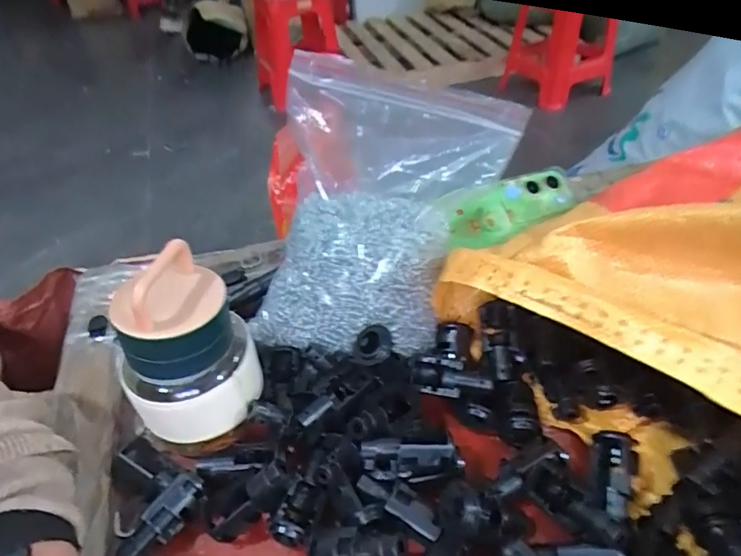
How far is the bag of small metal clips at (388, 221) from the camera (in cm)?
33.8
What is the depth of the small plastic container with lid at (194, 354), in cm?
28.7
